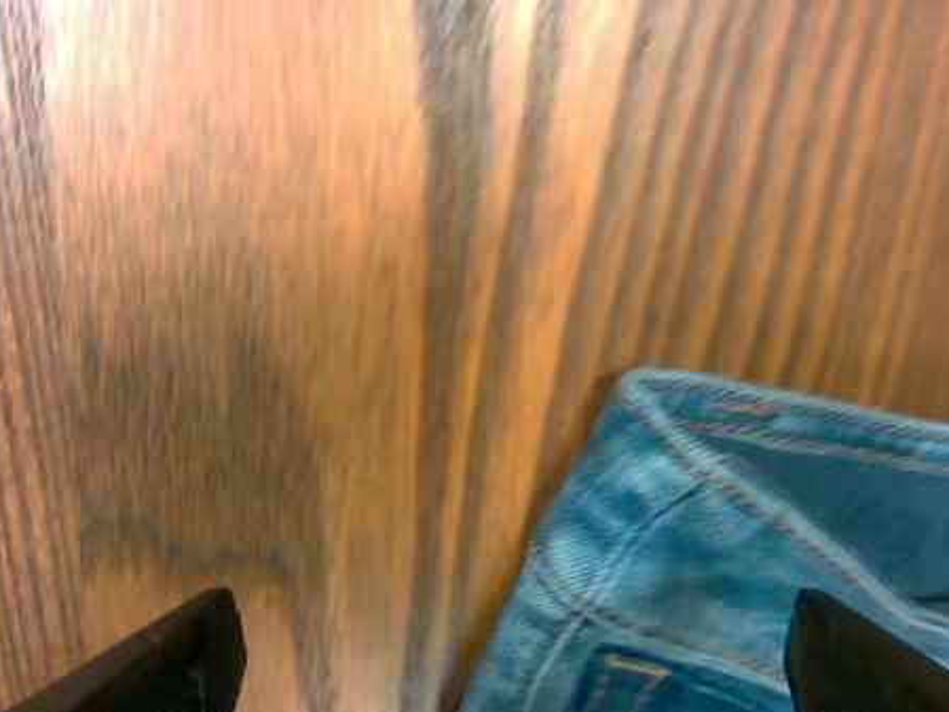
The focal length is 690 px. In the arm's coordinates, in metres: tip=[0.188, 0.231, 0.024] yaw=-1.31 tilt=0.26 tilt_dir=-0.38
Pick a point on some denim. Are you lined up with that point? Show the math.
Denim: pixel (861, 520)
Going straight down, the gripper lands at: (485, 511)
Gap right in the picture ≈ 0.079 m
Gap up in the picture ≈ -0.007 m
Picture right, in the arm's axes = (cos(yaw), sin(yaw)) = (cos(-1.31), sin(-1.31)) = (0.258, -0.966)
Picture up, in the arm's axes = (-sin(yaw), cos(yaw)) = (0.966, 0.258)
Move = gap right × picture right + gap up × picture up = 0.079 × (0.258, -0.966) + (-0.007) × (0.966, 0.258) = (0.014, -0.078) m
Target = tip + move = (0.188, 0.231) + (0.014, -0.078) = (0.202, 0.153) m
Distance to move = √(0.014² + (-0.078)²) = 0.079 m
Lined up (within 0.02 m)? 0.079 ≥ 0.02, so no
